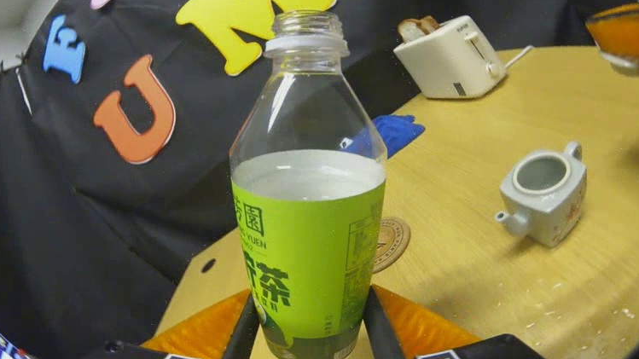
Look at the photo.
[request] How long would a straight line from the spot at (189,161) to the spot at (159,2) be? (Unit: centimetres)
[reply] 53.4
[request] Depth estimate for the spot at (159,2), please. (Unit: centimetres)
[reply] 48.1
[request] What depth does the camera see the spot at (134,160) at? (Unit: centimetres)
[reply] 64.3
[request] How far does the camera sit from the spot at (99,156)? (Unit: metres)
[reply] 0.630
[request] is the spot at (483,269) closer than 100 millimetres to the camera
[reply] no
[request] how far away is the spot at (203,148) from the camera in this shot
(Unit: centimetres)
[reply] 64.0
